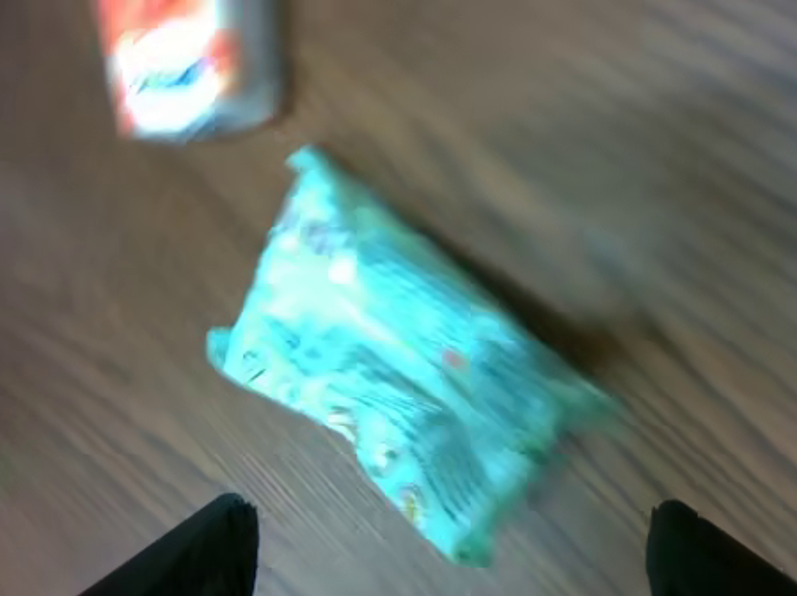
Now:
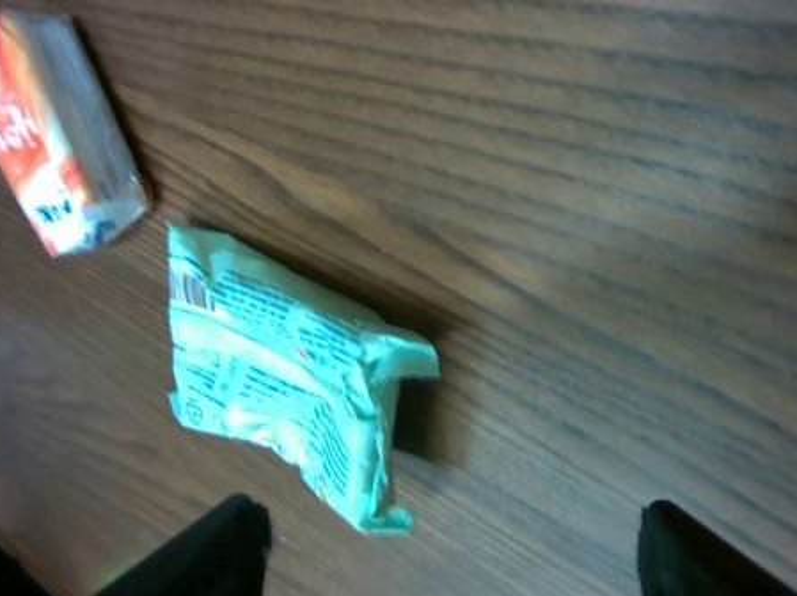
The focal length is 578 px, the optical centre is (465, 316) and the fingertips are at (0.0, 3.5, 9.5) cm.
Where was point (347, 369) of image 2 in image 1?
[525, 399]
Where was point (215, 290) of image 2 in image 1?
[358, 253]
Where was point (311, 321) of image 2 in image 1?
[497, 335]
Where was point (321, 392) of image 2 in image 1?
[456, 404]
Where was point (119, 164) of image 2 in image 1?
[269, 61]
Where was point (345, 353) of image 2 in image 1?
[537, 385]
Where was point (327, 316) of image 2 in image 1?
[516, 338]
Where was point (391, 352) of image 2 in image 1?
[589, 402]
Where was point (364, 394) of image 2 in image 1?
[540, 432]
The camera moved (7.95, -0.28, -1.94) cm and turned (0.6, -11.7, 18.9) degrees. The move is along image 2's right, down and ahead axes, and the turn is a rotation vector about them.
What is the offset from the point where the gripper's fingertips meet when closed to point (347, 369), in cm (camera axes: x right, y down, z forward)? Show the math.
Same point in image 1: (525, 399)
Lens distortion: small
Without the rotation = (525, 399) rotated by (-0.6, 11.7, -18.9) degrees = (673, 364)
Parallax in x = 673 − 347 = 326 px
Pixels from centre = 673 − 465 = 208 px
Depth = (focal length × move right − pixels from centre × move ahead) ÷ parallax = (578 × 7.95 − 208 × (-1.94)) ÷ 326 = (4595.1 − (-403.52)) ÷ 326 = 4998.62 ÷ 326 = 15.3 cm
Right of the camera = (x − centre x) × depth ÷ focal length = (347 − 465) × 15.3 ÷ 578 = -3.1 cm
Down from the camera = (y − centre y) × depth ÷ focal length = (369 − 316) × 15.3 ÷ 578 = 1.4 cm
From the fingertips = (right, down, depth) − fingertips = (-3.1, 1.4, 15.3) − (0.0, 3.5, 9.5) = (-3.1, -2.1, 5.8) cm
Would the fingertips close on that exact spot? no
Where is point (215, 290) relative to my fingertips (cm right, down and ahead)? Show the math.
Same point in image 1: (358, 253)
Lens distortion: small
Without the rotation = (358, 253) rotated by (-0.6, 11.7, -18.9) degrees = (462, 278)
Parallax in x = 462 − 215 = 247 px
Pixels from centre = 462 − 465 = -3 px
Depth = (focal length × move right − pixels from centre × move ahead) ÷ parallax = (578 × 7.95 − (-3) × (-1.94)) ÷ 247 = (4595.1 − 5.82) ÷ 247 = 4589.28 ÷ 247 = 18.6 cm
Right of the camera = (x − centre x) × depth ÷ focal length = (215 − 465) × 18.6 ÷ 578 = -8.0 cm
Down from the camera = (y − centre y) × depth ÷ focal length = (290 − 316) × 18.6 ÷ 578 = -0.8 cm
From the fingertips = (right, down, depth) − fingertips = (-8.0, -0.8, 18.6) − (0.0, 3.5, 9.5) = (-8.0, -4.3, 9.1) cm
Would the fingertips close on that exact spot? no
